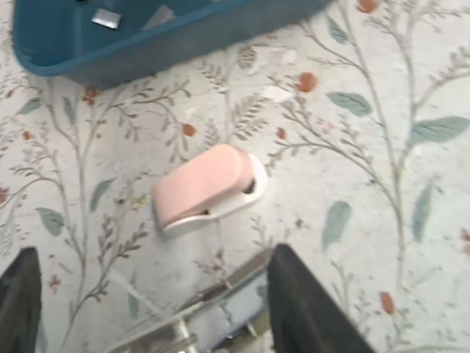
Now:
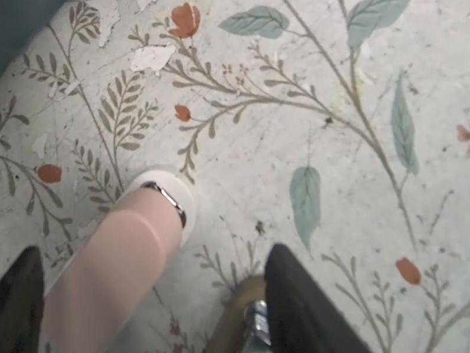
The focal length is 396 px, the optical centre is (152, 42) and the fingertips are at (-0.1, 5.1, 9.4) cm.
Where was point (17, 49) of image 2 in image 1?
[201, 54]
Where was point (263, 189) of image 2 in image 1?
[311, 202]
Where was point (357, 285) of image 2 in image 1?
[347, 292]
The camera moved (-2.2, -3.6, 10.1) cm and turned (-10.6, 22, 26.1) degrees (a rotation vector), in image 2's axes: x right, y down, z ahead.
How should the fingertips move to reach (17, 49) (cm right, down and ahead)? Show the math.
Same point in image 1: (201, 54)
Lens distortion: small
Without the rotation = (201, 54) rotated by (10.6, -22, -26.1) degrees = (34, -7)
Shift in y = -7 - 49 = -56 px
Pixels from centre = -7 - 42 = -49 px
Depth = (focal length · move down - pixels from centre · move ahead) / shift = (396 · (-3.6) - (-49) · 10.1) / (-56) = (-1425.6 - (-494.9)) / (-56) = -930.7 / (-56) = 16.6 cm
Right of the camera = (x - centre x) · depth / focal length = (17 - 152) · 16.6 / 396 = -5.7 cm
Down from the camera = (y - centre y) · depth / focal length = (49 - 42) · 16.6 / 396 = 0.3 cm
From the fingertips = (right, down, depth) - fingertips = (-5.7, 0.3, 16.6) - (-0.1, 5.1, 9.4) = (-5.6, -4.8, 7.2) cm
Would the fingertips close on that exact spot? no
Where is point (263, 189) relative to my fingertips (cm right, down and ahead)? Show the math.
Same point in image 1: (311, 202)
Lens distortion: small
Without the rotation = (311, 202) rotated by (10.6, -22, -26.1) degrees = (183, 71)
Shift in y = 71 - 189 = -118 px
Pixels from centre = 71 - 42 = 29 px
Depth = (focal length · move down - pixels from centre · move ahead) / shift = (396 · (-3.6) - 29 · 10.1) / (-118) = (-1425.6 - 292.9) / (-118) = -1718.5 / (-118) = 14.6 cm
Right of the camera ≈ 4.1 cm
Down from the camera ≈ 5.1 cm
From the fingertips = (right, down, depth) - fingertips = (4.1, 5.1, 14.6) - (-0.1, 5.1, 9.4) = (4.2, 0.0, 5.2) cm
Would the fingertips close on that exact spot? no
